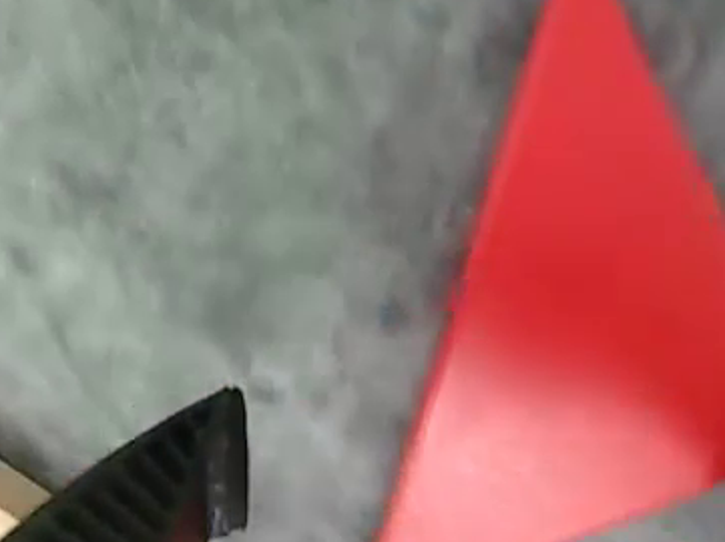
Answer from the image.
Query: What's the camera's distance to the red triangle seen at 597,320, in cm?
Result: 11.6 cm, roughly.
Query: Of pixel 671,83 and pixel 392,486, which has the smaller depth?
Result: That would be pixel 671,83.
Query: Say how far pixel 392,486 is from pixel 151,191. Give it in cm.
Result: About 5.5 cm.
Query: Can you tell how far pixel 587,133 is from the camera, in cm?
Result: Somewhere near 10.9 cm.
